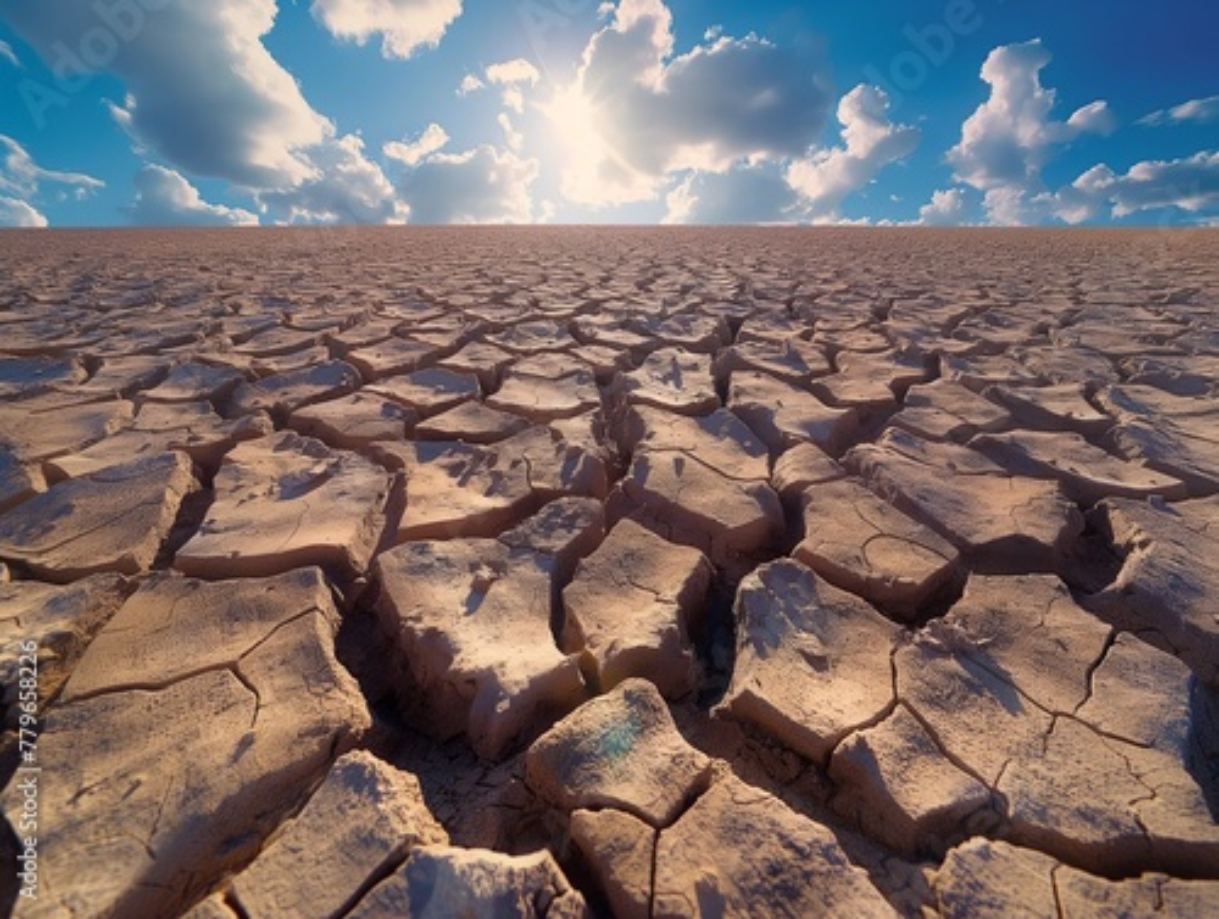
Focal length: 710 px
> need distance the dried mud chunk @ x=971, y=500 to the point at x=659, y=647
Best guess: 45.2 cm.
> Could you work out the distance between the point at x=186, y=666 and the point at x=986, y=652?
~66.4 cm
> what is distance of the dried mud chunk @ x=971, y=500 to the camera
82.5 cm from the camera.
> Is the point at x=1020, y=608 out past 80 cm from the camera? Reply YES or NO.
NO
